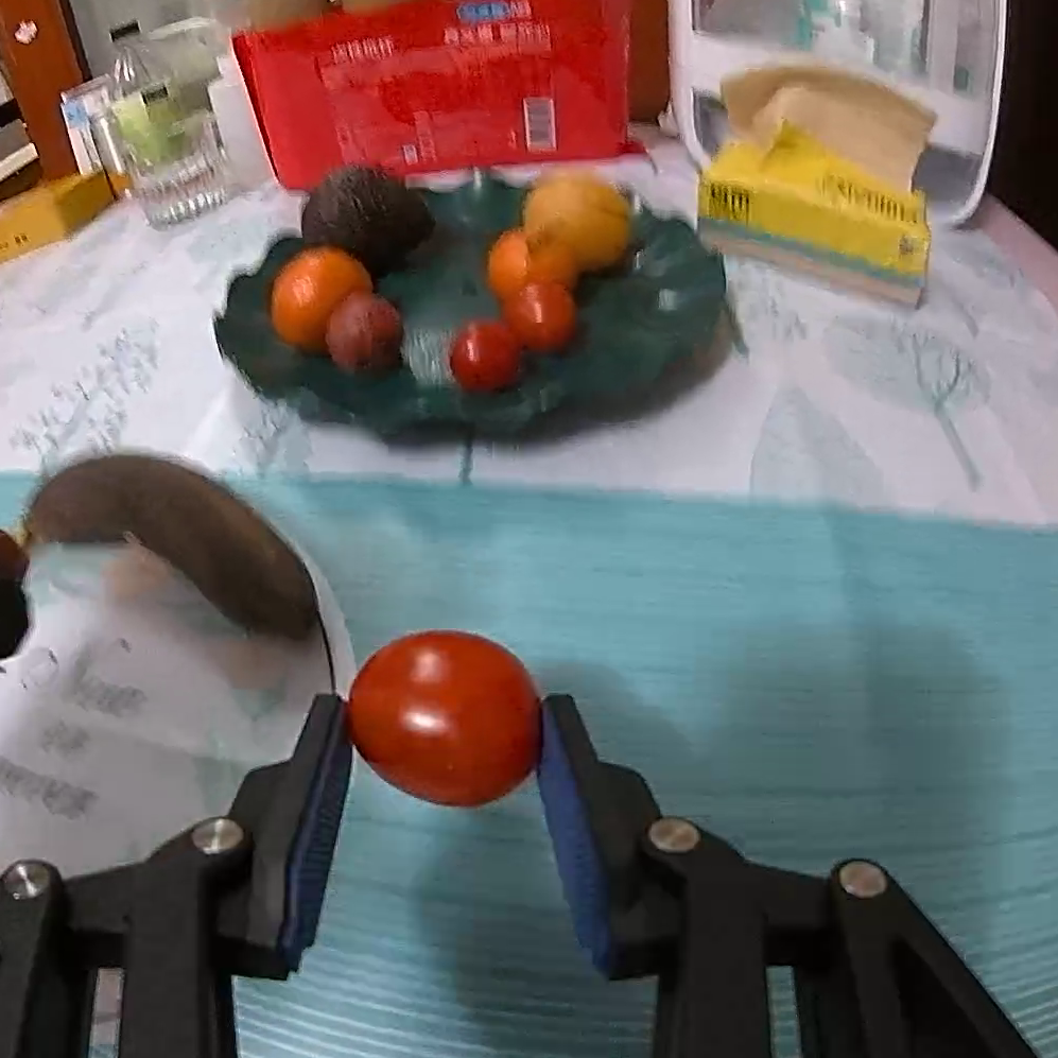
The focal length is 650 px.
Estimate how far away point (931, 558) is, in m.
0.178
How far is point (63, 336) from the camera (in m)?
0.368
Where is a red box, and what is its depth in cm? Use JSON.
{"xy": [440, 101], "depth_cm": 39.4}
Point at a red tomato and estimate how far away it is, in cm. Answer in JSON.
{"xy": [446, 716], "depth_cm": 10.6}
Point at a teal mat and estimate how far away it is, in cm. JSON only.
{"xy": [865, 716], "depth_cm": 15.0}
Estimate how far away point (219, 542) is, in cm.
18.5
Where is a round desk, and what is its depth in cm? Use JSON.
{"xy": [971, 409], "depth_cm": 22.0}
